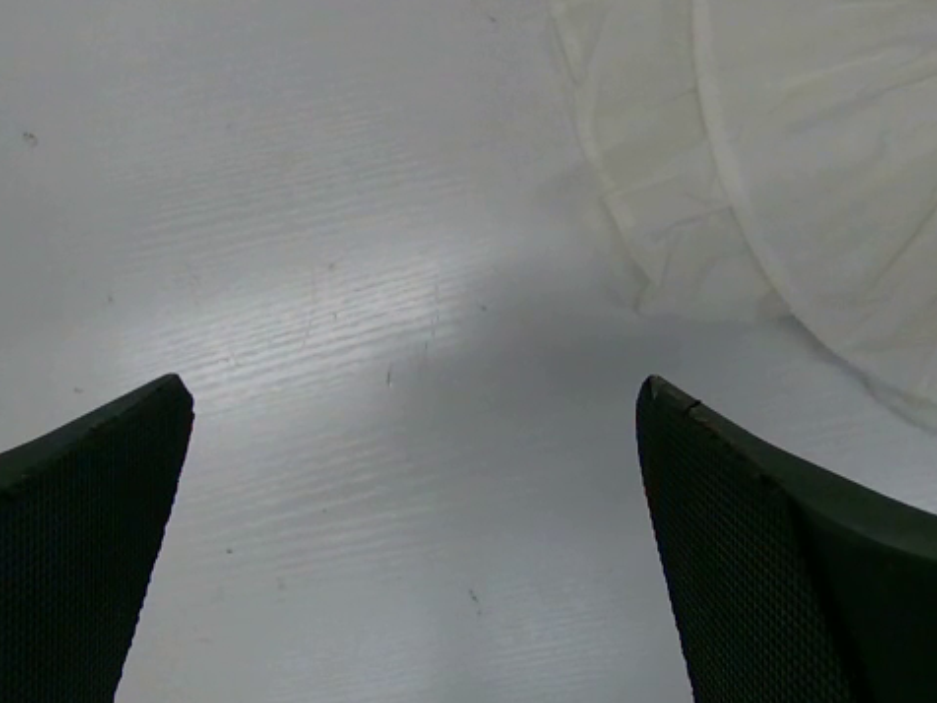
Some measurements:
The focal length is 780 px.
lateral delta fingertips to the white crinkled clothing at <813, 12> 16.6cm right.
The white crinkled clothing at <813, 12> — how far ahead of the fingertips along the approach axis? 22.6cm.
